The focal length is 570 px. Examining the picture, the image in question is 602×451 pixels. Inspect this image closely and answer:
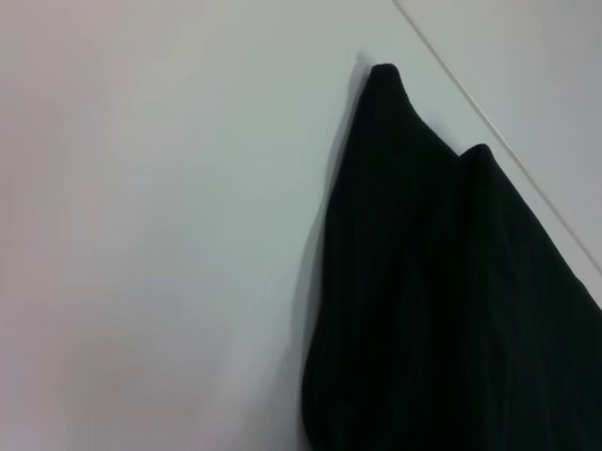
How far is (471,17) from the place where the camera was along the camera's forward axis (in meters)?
0.342

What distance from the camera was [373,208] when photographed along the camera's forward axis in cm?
22.8

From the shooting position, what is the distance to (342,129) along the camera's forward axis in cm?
23.8

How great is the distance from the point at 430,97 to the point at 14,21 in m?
0.200

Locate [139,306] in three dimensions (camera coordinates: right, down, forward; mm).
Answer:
(-43, 22, 158)

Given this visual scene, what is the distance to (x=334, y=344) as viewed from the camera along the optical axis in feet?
0.653

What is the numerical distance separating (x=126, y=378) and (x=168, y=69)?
0.095m

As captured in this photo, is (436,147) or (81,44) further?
(436,147)

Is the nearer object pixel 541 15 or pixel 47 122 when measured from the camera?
pixel 47 122

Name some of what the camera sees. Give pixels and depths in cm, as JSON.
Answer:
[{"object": "shirt", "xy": [442, 302], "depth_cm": 22.3}]

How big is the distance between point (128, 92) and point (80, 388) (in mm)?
84

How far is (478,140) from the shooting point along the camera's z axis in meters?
0.318

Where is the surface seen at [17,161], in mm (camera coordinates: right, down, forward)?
(-69, -17, 144)

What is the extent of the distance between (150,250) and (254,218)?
4.2cm

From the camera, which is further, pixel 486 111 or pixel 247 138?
pixel 486 111

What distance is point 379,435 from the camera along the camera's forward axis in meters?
0.190

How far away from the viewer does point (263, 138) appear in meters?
0.205

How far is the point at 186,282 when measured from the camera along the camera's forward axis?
6.70 inches
